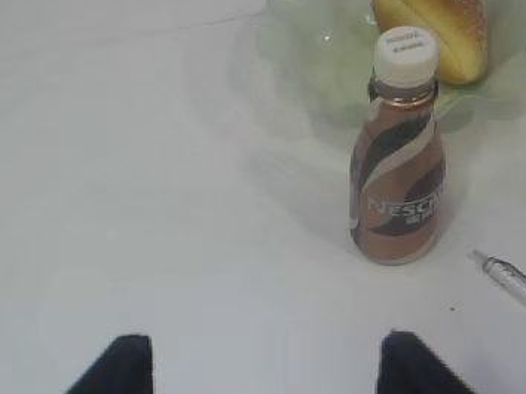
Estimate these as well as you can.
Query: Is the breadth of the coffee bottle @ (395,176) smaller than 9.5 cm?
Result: Yes.
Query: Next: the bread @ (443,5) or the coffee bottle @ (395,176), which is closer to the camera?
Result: Pretty sure it's the coffee bottle.
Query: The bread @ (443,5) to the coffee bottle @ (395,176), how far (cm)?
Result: About 20.1 cm apart.
